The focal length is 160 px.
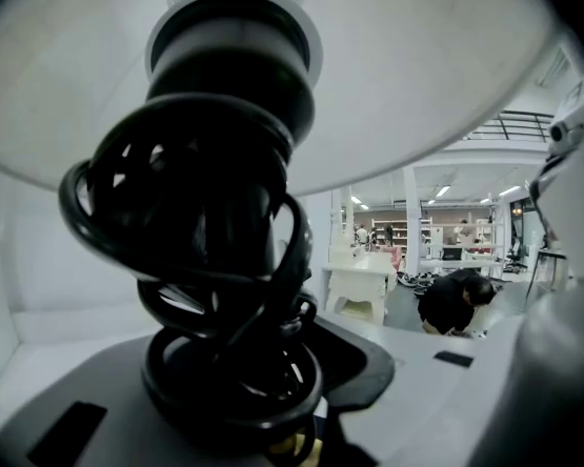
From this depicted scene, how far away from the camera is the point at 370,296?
39.86 inches

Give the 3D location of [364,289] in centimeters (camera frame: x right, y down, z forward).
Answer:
(50.9, 39.0, 103.9)

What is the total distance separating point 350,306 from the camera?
45.98 inches

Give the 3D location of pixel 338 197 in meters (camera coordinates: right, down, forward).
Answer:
(0.415, -0.322, 1.386)

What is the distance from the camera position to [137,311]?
0.831ft

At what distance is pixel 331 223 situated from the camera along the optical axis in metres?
1.36

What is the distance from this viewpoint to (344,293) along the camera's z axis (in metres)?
1.13

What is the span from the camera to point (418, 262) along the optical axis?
3008mm

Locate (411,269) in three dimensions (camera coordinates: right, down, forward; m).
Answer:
(2.649, 0.789, 3.071)

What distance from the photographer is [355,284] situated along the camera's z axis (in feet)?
3.55

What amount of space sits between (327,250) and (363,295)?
1.442 ft

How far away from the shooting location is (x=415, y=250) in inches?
119.96

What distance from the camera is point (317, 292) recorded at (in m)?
1.10
